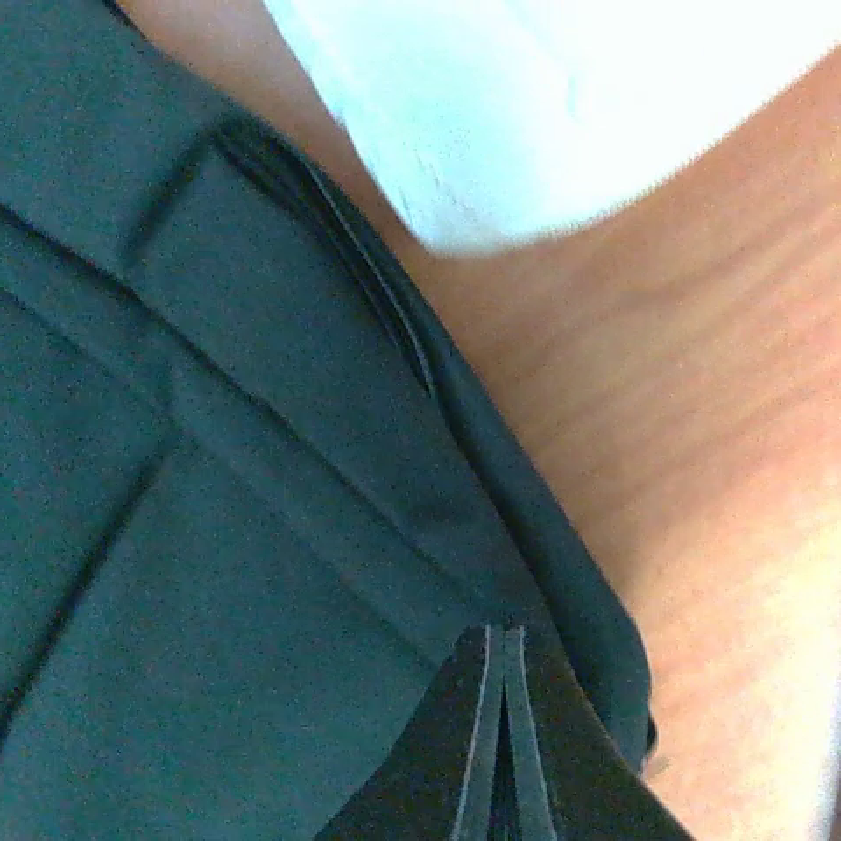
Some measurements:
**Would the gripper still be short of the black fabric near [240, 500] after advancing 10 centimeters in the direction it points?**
no

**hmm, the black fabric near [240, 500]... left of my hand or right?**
left

